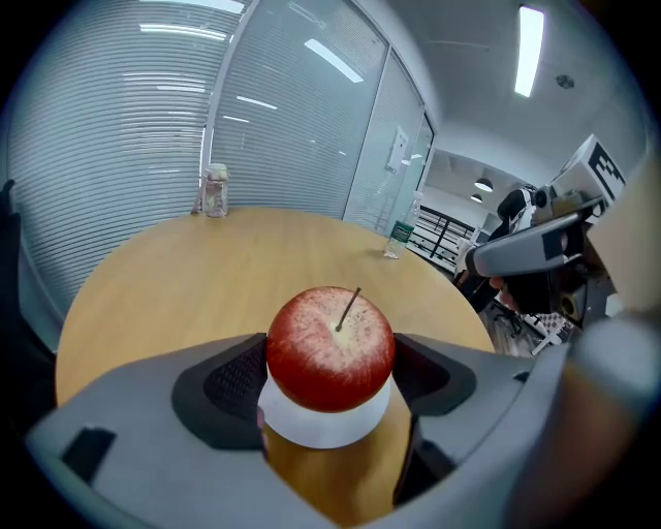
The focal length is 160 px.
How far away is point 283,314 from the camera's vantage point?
72 mm

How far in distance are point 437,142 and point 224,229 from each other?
12.300 ft

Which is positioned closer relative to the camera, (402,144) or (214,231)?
(214,231)

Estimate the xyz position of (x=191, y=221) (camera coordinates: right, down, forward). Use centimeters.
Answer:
(-44.8, -13.4, 39.3)

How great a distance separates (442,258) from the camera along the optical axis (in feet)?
9.580

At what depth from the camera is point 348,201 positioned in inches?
52.20

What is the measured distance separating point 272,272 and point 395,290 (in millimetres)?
259

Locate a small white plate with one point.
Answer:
(325, 430)

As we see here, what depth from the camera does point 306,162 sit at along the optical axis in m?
0.861

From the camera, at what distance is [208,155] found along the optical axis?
1.622ft

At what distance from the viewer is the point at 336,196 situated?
1.189 meters

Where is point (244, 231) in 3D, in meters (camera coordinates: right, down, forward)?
(-0.248, -0.089, 0.405)

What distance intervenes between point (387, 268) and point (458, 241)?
89.40 inches

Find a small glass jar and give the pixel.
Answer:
[215,191]

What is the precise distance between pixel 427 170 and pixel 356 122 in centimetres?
230.7

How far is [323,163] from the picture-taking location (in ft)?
3.122

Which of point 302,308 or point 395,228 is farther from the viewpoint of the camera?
point 395,228

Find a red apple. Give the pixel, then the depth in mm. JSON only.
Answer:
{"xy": [331, 346], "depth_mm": 59}

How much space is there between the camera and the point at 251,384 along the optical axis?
2.30 inches

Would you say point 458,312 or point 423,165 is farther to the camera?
point 423,165
